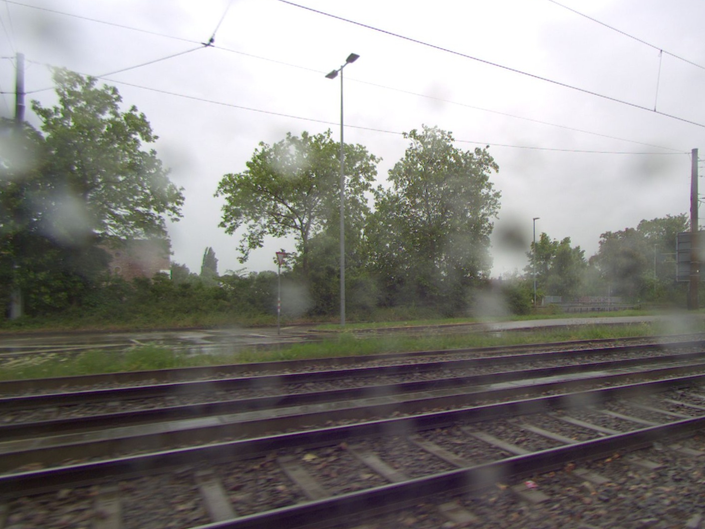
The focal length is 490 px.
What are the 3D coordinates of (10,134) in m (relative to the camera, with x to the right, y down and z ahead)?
(-14.24, -5.22, 22.27)

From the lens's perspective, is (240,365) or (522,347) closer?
(240,365)

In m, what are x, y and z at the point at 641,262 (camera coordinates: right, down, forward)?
(35.23, -0.30, 56.82)

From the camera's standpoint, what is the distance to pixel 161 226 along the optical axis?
1145 inches

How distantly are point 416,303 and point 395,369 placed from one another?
27.4 m

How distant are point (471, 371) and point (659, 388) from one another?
276cm

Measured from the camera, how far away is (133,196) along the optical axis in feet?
83.0

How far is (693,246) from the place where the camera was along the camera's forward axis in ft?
107

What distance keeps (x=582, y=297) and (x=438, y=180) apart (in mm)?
25242

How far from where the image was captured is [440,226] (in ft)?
119

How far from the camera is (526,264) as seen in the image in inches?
1977

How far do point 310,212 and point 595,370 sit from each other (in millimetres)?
25292

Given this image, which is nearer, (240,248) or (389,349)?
(389,349)

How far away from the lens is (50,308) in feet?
78.6

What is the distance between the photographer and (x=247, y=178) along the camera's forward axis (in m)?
27.8

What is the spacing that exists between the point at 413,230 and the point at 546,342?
29.2 metres

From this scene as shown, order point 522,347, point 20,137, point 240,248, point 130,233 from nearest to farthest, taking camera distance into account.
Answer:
1. point 522,347
2. point 20,137
3. point 130,233
4. point 240,248

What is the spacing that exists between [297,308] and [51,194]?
43.7ft

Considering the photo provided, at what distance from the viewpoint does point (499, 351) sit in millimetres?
9672

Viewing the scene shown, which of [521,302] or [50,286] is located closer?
[50,286]

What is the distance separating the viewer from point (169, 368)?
8.25 meters

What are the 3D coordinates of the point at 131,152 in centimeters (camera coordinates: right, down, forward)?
(-1142, -560, 2712)

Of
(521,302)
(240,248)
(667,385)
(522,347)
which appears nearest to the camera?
(667,385)
